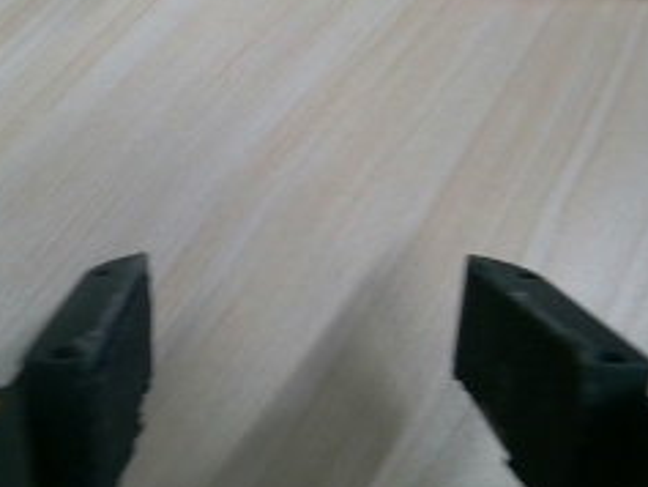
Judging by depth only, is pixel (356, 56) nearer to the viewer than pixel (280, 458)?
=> nope
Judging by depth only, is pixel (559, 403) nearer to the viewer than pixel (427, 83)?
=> yep
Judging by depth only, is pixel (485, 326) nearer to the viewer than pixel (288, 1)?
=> yep
